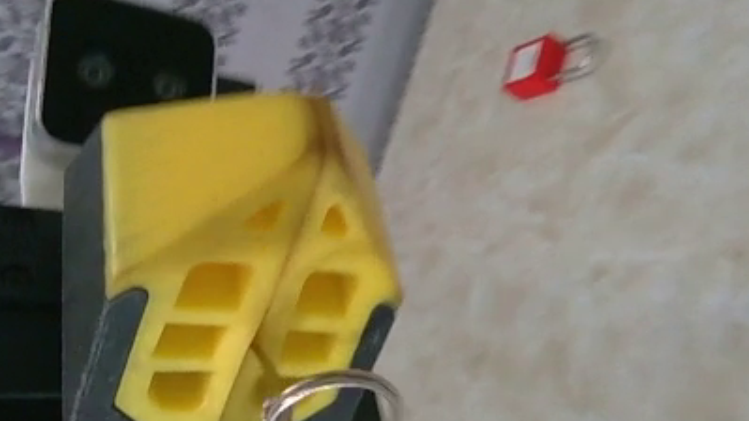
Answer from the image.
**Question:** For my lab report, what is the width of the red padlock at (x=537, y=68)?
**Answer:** Around 3.9 cm.

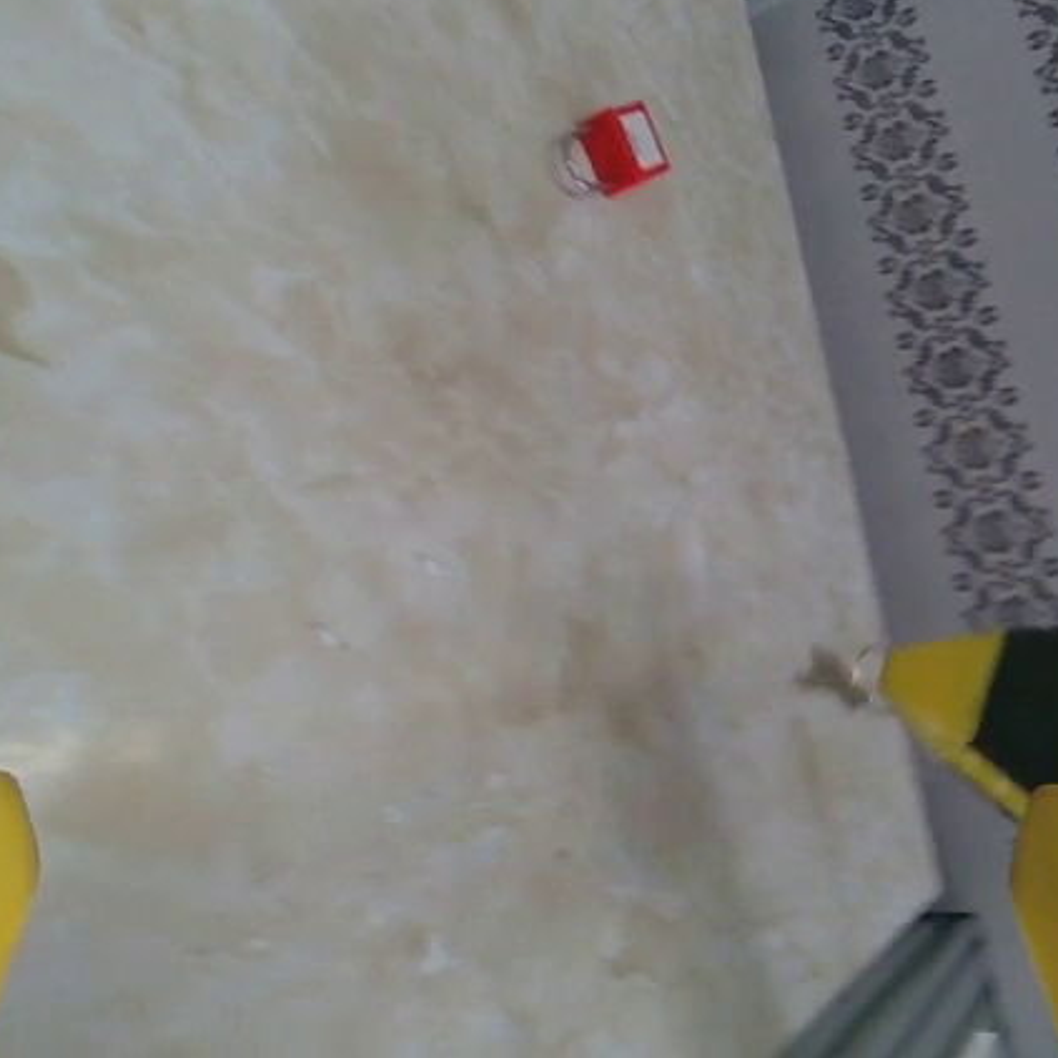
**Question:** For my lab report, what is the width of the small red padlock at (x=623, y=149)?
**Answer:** Around 3.9 cm.

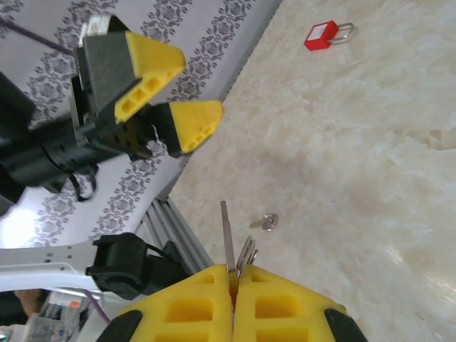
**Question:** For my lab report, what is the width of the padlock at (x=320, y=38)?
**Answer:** Around 3.6 cm.

